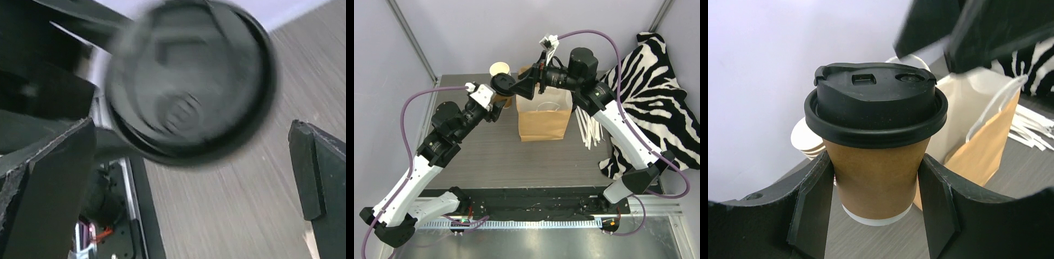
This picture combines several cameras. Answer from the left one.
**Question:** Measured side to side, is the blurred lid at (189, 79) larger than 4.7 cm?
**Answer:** yes

